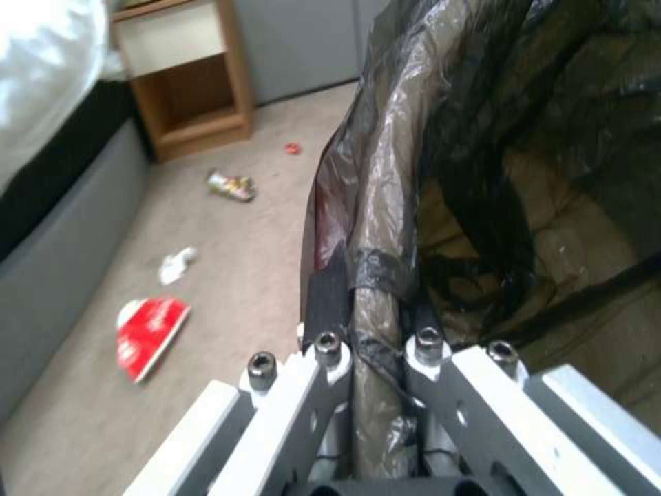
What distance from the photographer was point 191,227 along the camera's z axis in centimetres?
107.4

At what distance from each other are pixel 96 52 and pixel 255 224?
59.9cm

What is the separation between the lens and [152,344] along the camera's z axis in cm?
72.0

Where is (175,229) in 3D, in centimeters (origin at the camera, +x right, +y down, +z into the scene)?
(-50.2, -4.7, 108.5)

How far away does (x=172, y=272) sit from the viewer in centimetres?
91.6

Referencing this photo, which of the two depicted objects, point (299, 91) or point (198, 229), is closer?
point (198, 229)

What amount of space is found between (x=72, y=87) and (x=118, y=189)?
0.262 metres

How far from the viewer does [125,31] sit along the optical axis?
1236mm

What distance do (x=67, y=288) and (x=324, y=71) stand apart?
1364mm

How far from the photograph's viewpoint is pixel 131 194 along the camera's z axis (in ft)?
3.794

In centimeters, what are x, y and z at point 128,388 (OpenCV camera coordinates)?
(-41.7, 21.7, 68.7)

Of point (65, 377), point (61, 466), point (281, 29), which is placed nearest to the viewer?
point (61, 466)

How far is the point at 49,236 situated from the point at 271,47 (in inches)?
47.14

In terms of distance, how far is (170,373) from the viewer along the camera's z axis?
69.3 cm

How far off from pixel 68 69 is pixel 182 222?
16.75 inches

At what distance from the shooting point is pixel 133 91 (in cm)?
133.4

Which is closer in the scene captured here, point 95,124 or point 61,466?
point 61,466

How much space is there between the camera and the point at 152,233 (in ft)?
3.571

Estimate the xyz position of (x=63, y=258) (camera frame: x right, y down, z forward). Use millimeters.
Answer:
(-662, 18, 821)

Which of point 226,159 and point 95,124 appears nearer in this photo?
point 95,124

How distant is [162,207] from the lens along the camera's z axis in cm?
120.1

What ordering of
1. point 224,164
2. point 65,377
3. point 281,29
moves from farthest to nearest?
point 281,29 > point 224,164 > point 65,377

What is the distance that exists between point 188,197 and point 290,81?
0.806m
